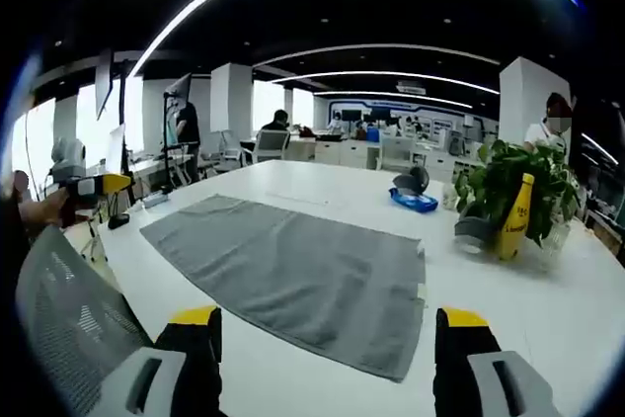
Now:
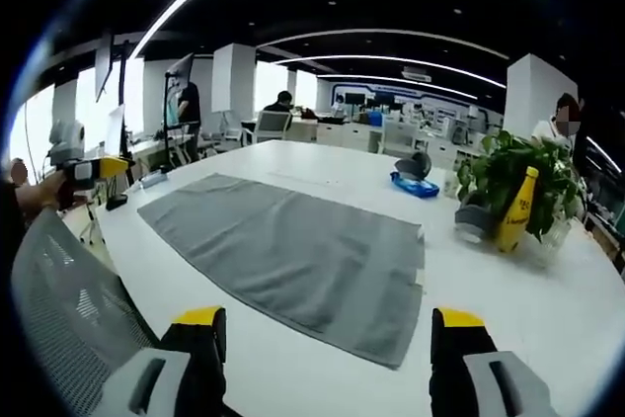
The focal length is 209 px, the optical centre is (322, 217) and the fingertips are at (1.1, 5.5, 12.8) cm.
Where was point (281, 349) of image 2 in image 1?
[286, 365]
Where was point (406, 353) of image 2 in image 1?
[410, 367]
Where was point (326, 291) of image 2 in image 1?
[329, 309]
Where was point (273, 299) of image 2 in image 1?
[277, 319]
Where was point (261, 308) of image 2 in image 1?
[265, 327]
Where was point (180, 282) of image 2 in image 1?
[185, 302]
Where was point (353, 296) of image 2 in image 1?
[356, 313]
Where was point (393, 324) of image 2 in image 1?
[396, 339]
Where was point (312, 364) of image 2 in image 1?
[317, 379]
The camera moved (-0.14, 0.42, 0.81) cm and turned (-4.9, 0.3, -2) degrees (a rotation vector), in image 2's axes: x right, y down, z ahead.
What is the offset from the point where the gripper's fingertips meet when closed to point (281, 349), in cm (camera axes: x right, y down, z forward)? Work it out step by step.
In image 1: (286, 365)
Lens distortion: too large to triangulate
Estimated depth ≈ 19.5 cm
Right of the camera ≈ -4.6 cm
Down from the camera ≈ 14.7 cm
From the fingertips = (right, down, depth) - fingertips = (-4.6, 14.7, 19.5) - (1.1, 5.5, 12.8) = (-5.7, 9.2, 6.7) cm
Between the fingers? no
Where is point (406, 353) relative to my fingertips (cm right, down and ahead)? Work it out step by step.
In image 1: (410, 367)
Lens distortion: too large to triangulate
Estimated depth ≈ 19.0 cm
Right of the camera ≈ 9.7 cm
Down from the camera ≈ 15.9 cm
From the fingertips = (right, down, depth) - fingertips = (9.7, 15.9, 19.0) - (1.1, 5.5, 12.8) = (8.6, 10.4, 6.2) cm
Between the fingers? no
